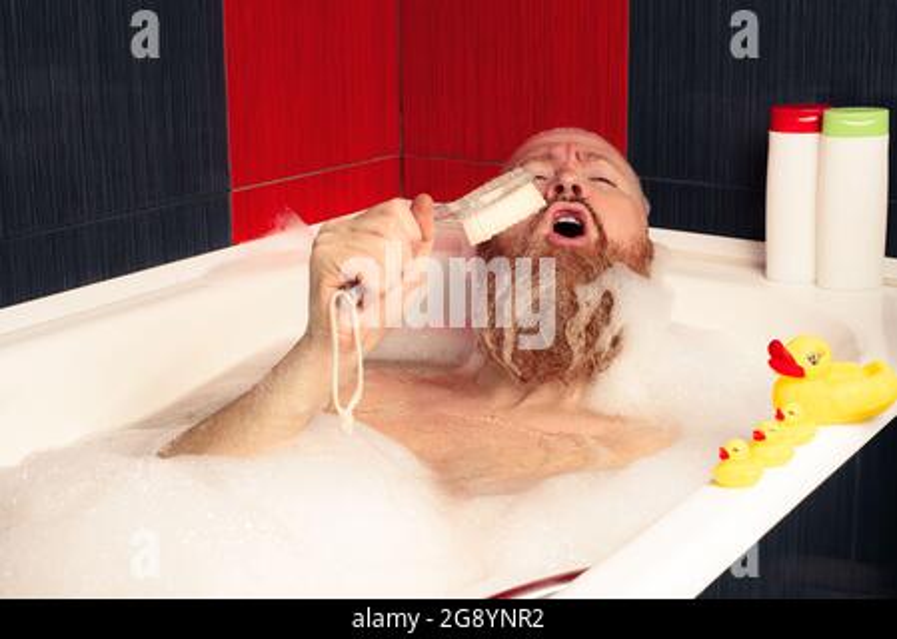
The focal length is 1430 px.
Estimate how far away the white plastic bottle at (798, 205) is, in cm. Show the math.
Opposite edges: (797, 103), (786, 283)
Actual size ≈ 27.1 cm
Size in the image = sqrt((797 - 786)^2 + (283 - 103)^2) = 180 px
Depth = focal length * actual size / size in the image = 1430 * 27.1 / 180 = 215.3 cm
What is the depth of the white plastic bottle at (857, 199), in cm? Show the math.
Opposite edges: (853, 107), (850, 290)
Actual size ≈ 26.7 cm
Size in the image = sqrt((853 - 850)^2 + (290 - 107)^2) = 183 px
Depth = focal length * actual size / size in the image = 1430 * 26.7 / 183 = 208.6 cm
